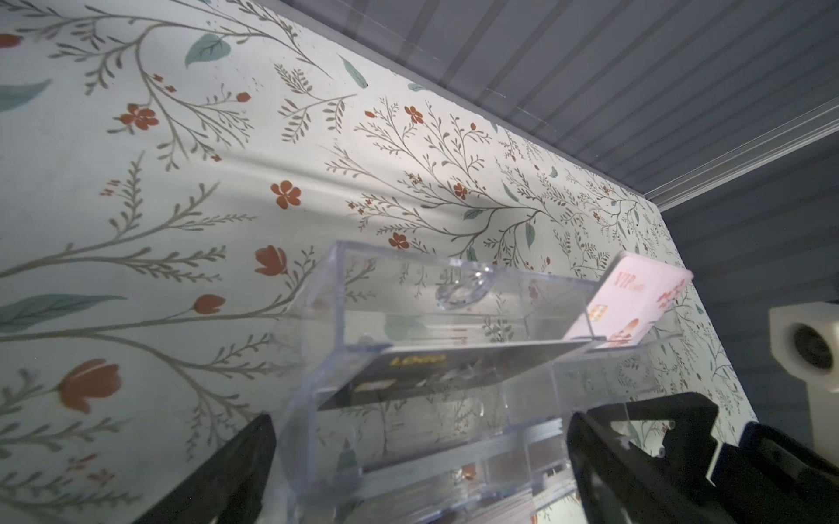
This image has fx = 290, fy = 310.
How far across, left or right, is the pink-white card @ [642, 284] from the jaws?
4.8 inches to the right
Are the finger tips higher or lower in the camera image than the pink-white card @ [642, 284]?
lower
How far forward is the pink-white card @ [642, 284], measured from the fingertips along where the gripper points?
2.9 inches
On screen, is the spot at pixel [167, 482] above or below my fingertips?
below
